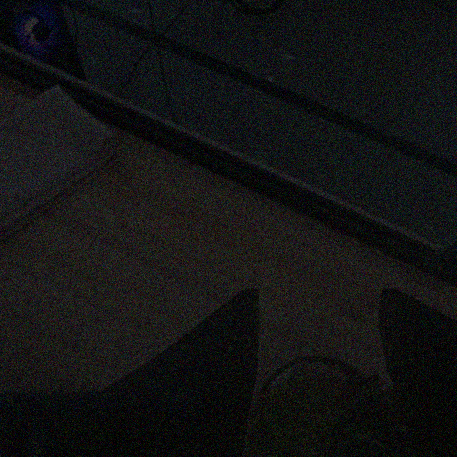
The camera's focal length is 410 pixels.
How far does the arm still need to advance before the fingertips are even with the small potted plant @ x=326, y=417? 12.6 cm or so.
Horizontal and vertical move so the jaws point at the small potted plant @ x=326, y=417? You'd go 1.7 cm to the right and 16.6 cm down.
